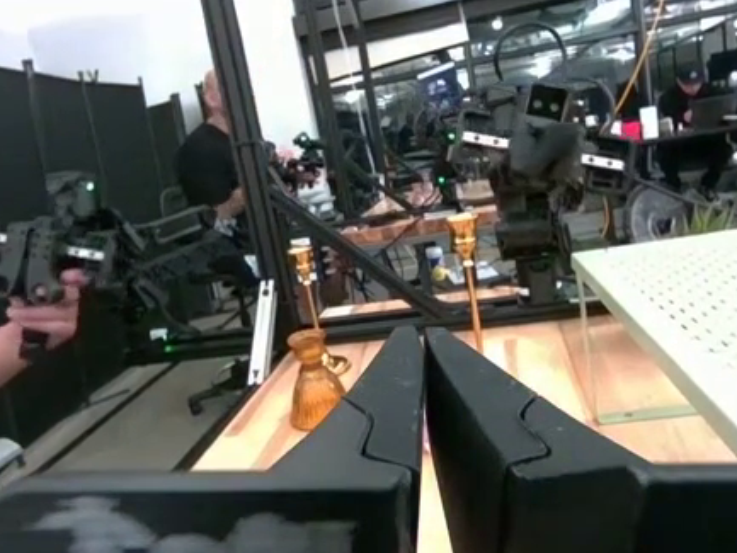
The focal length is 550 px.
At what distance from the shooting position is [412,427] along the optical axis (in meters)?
0.068

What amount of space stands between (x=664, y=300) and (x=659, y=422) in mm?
182

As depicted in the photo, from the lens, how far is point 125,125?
11.327 ft

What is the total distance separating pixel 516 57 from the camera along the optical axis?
345.2cm

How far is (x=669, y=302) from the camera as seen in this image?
30.8 cm

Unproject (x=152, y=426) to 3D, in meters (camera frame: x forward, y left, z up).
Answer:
(2.512, 0.969, -0.671)

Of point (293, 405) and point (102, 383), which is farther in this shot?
point (102, 383)

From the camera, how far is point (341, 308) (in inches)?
34.28

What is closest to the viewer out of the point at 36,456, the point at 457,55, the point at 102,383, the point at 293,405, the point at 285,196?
the point at 293,405

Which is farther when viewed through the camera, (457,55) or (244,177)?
(457,55)

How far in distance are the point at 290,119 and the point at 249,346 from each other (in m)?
2.957

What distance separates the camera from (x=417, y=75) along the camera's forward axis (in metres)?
3.489

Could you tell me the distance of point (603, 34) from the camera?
132.98 inches

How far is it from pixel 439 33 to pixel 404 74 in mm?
331

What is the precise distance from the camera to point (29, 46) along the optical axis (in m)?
3.219

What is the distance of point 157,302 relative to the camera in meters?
0.850

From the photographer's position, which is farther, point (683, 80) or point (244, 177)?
point (683, 80)

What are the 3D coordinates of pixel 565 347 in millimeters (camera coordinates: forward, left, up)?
(615, -220, -79)

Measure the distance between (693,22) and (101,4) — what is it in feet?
11.905

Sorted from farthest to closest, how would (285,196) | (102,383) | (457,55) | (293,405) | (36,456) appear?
(457,55) > (102,383) > (36,456) > (285,196) > (293,405)

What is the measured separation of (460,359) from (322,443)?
0.107 ft

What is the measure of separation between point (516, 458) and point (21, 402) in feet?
9.695

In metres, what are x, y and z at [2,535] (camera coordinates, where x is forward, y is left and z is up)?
(0.035, 0.023, -0.016)
